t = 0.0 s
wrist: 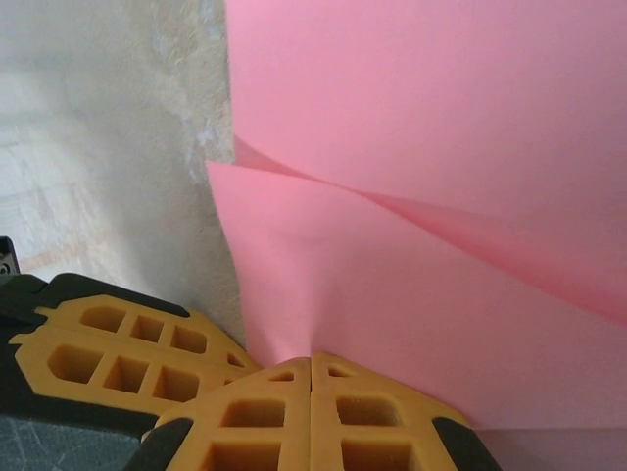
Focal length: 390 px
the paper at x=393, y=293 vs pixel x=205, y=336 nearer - The paper at x=393, y=293.
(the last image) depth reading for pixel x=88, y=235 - 20.2 cm.
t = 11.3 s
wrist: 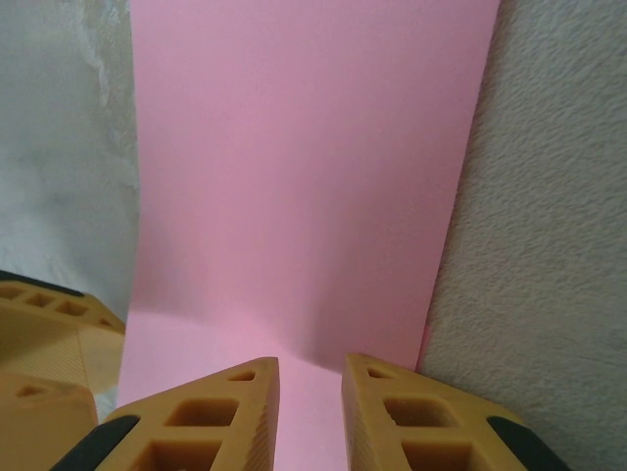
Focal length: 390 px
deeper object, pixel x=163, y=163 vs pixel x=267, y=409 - Pixel x=163, y=163.
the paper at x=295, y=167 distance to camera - 8.6 cm.
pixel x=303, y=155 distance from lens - 8.3 cm.
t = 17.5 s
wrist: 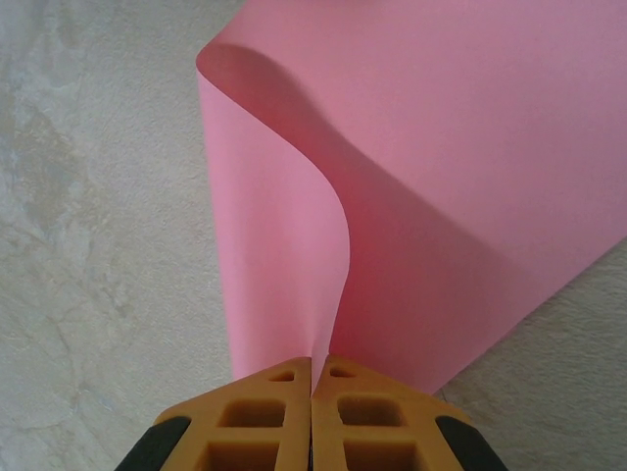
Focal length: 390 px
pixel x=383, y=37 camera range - 8.1 cm.
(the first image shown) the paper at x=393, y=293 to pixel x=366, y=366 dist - 2.0 cm.
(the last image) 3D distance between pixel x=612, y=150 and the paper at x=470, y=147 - 2.3 cm.
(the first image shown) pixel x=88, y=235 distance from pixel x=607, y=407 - 21.9 cm.
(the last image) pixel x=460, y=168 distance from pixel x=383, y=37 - 3.2 cm.
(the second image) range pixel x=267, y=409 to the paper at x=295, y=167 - 5.0 cm.
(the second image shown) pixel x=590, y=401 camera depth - 6.2 cm.
